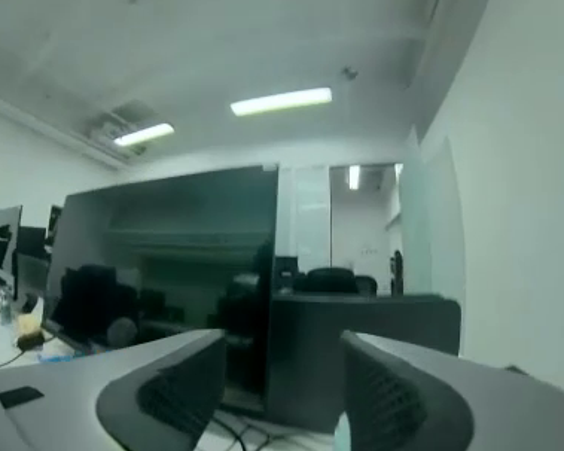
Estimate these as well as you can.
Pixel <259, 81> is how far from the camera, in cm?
roughly 348.4 cm
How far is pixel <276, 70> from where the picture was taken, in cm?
roughly 324.8 cm
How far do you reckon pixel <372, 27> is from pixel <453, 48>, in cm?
roughly 105.2 cm
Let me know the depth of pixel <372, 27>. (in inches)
roughly 88.6 in
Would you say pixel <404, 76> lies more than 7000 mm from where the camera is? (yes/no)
no
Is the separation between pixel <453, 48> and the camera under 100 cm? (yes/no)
no
